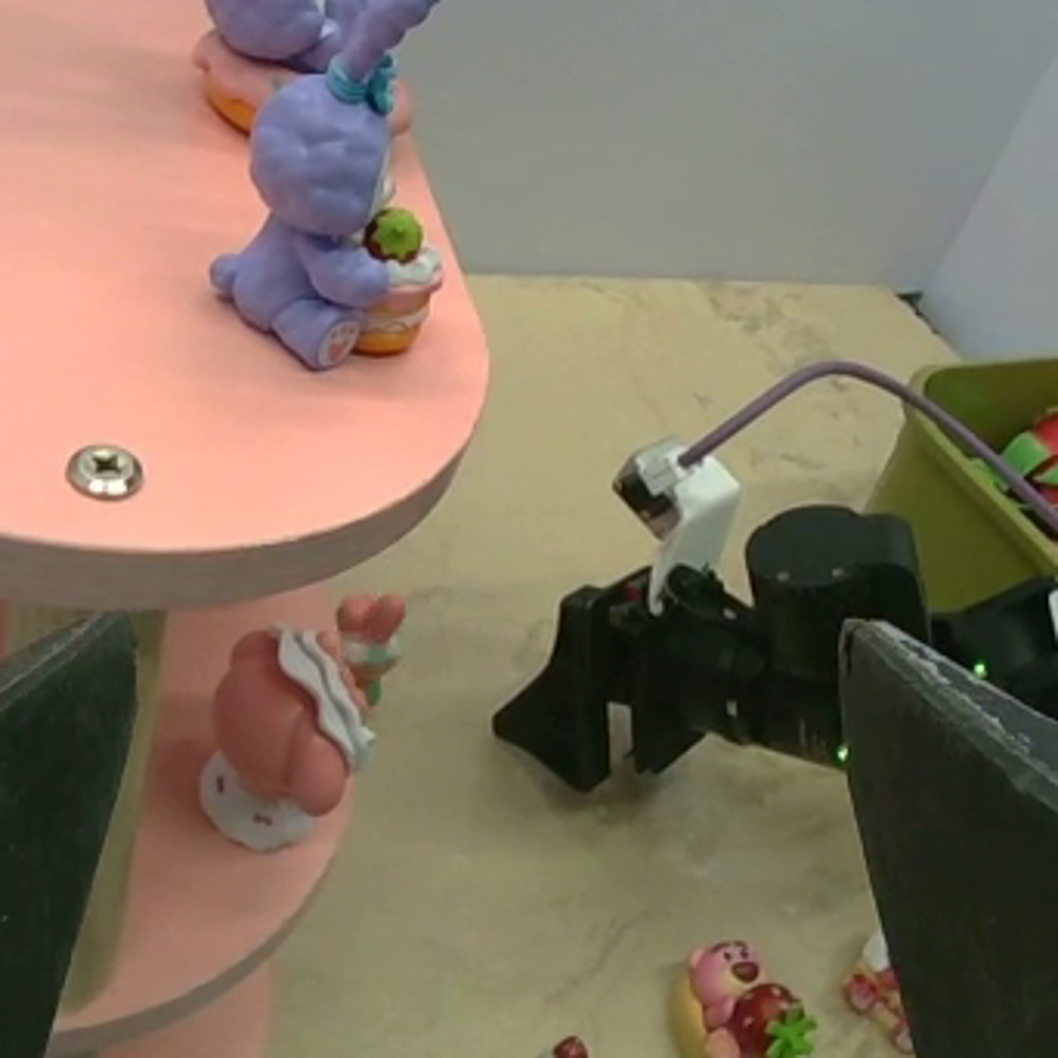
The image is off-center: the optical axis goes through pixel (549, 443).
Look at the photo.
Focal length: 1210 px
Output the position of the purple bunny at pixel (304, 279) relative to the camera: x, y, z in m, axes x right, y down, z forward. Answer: -0.052, -0.035, 0.257
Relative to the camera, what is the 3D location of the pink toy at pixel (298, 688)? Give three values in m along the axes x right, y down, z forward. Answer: -0.068, 0.067, 0.329
